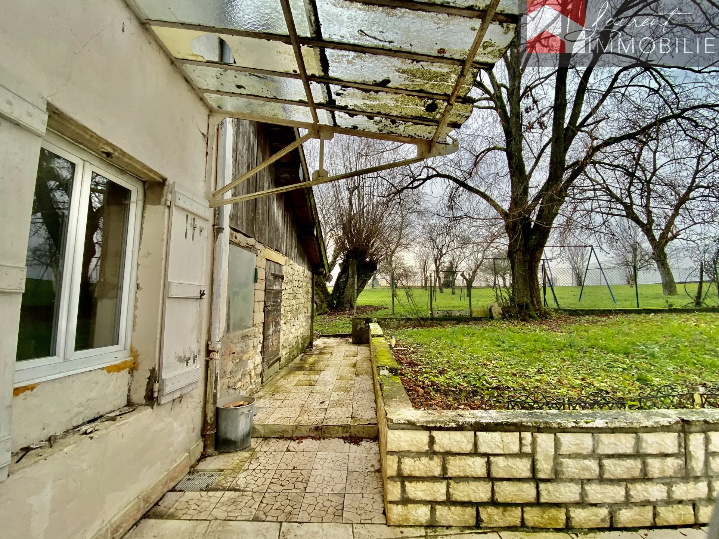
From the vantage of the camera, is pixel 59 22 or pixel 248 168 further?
pixel 248 168

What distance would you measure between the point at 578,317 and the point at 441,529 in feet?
32.1

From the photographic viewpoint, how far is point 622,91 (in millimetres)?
7812

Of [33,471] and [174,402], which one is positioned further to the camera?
[174,402]

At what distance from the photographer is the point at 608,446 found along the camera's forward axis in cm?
226

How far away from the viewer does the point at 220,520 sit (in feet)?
7.68

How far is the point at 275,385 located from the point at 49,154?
4428 mm

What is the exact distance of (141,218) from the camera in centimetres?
255

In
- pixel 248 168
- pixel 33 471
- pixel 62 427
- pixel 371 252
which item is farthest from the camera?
pixel 371 252

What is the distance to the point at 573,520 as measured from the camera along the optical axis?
223 centimetres

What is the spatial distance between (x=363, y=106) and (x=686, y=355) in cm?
569

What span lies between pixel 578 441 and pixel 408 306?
897 cm

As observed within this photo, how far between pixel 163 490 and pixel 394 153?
11058 mm

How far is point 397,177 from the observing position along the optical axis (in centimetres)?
1067

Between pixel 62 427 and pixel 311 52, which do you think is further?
pixel 311 52

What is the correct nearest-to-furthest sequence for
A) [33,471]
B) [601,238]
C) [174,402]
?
[33,471]
[174,402]
[601,238]

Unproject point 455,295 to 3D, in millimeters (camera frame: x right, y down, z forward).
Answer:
(3420, 917, 11090)

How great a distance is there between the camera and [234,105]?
314 centimetres

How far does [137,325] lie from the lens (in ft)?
8.10

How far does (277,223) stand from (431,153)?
3991mm

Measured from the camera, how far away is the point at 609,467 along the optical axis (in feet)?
7.41

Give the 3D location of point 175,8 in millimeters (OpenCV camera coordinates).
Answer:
(-1228, -1746, 2147)

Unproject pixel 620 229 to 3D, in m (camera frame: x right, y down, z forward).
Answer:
(6.79, -1.05, 8.06)
